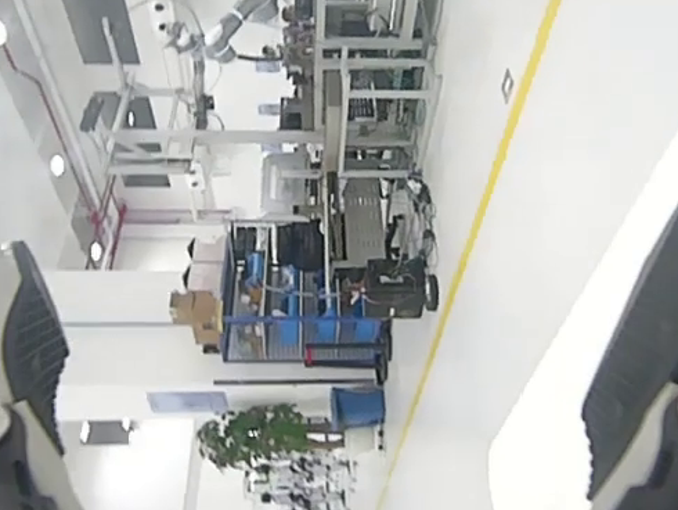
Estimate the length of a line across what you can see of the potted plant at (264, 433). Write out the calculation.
Actual size ~ 105.2 cm
Edges: (201, 450), (306, 423)
Apparent size = sqrt((306 - 201)**2 + (450 - 423)**2) = 108 px
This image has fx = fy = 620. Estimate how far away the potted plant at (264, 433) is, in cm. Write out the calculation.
Depth = focal length * actual size / apparent size = 620 * 105.2 / 108 = 603.9 cm
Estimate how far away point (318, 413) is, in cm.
624.9
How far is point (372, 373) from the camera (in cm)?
604.8
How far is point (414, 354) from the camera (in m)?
4.756
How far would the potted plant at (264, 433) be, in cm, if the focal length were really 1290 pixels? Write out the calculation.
Depth = focal length * actual size / apparent size = 1290 * 105.2 / 108 = 1256.6 cm
